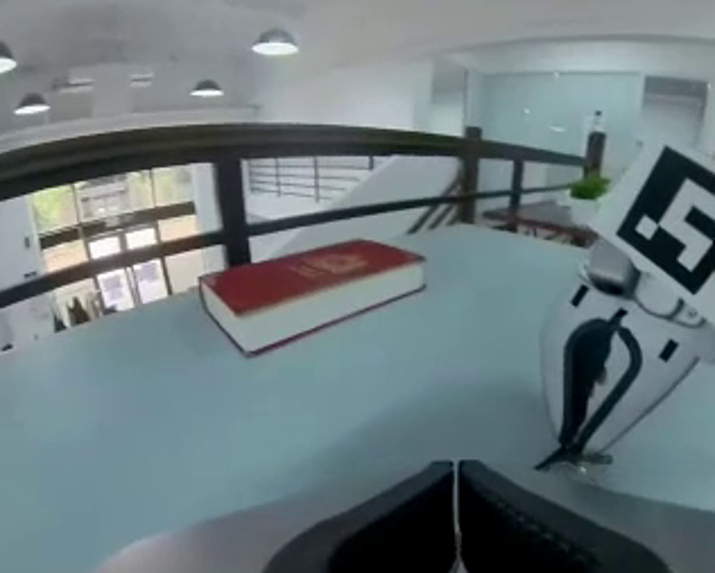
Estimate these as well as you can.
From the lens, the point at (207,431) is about 10.5 inches away.
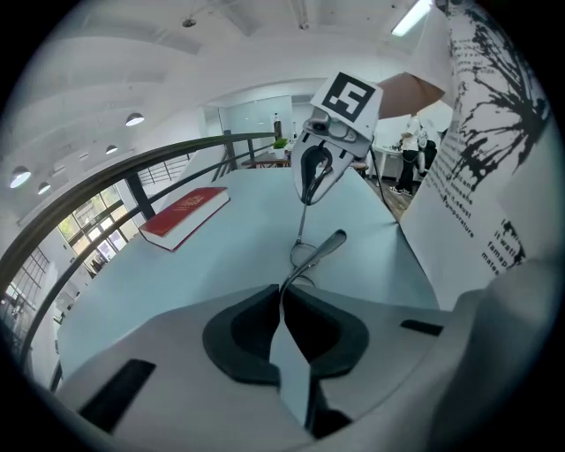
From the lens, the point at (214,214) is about 15.9 inches away.
